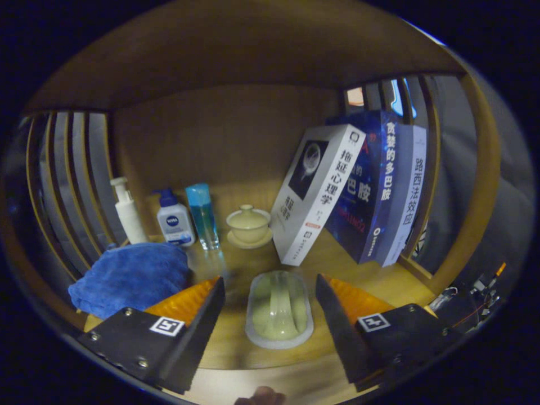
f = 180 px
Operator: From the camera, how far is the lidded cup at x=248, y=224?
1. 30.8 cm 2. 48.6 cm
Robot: 1. 30.8 cm
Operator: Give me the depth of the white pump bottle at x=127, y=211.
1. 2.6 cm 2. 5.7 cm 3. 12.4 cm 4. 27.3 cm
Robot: 4. 27.3 cm
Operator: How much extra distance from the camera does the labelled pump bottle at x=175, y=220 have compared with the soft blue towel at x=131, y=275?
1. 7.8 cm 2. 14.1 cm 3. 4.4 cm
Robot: 2. 14.1 cm
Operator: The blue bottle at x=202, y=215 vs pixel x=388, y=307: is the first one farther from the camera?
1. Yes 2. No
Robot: 1. Yes
